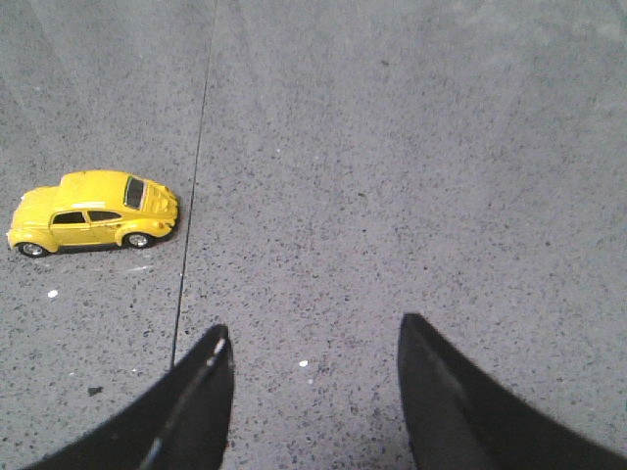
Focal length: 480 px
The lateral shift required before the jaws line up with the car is 14 centimeters to the left.
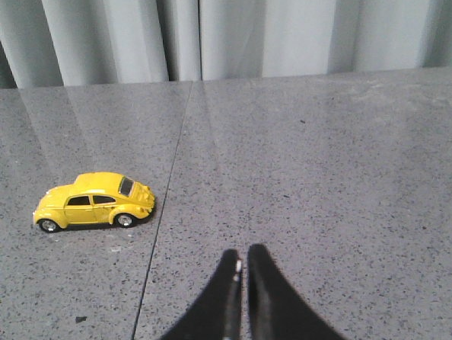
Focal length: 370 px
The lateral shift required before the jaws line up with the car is 13 centimeters to the left.
